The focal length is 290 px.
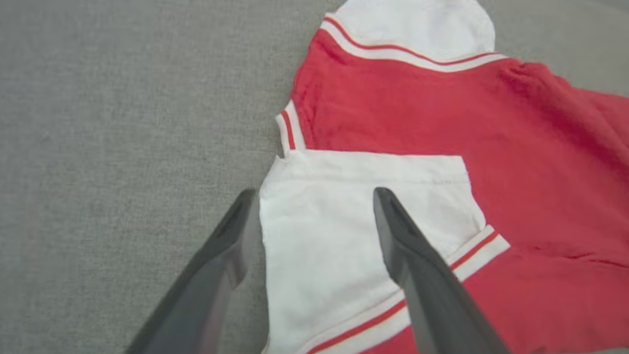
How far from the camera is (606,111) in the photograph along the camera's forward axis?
24.5 cm

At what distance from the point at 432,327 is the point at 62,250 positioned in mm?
176

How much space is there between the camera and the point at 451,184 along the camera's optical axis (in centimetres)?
17.8

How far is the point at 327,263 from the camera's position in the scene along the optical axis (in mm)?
153

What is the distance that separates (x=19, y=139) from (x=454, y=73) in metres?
0.30

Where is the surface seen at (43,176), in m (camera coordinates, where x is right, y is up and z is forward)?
(-0.150, 0.001, 0.151)

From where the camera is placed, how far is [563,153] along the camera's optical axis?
0.22 meters

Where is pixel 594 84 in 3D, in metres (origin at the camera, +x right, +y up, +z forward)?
(0.276, 0.092, 0.280)

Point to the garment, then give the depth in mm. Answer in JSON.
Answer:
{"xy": [548, 170], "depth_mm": 213}

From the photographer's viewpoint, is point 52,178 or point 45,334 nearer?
point 45,334

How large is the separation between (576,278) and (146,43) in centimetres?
33.0

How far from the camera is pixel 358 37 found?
221 mm

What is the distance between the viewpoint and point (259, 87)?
19.6cm

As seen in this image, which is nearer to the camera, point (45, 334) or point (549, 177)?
point (45, 334)

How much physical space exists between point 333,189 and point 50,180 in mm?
158

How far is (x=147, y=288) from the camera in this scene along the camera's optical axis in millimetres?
146

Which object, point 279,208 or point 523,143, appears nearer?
point 279,208

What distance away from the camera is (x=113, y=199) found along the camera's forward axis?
0.508 feet
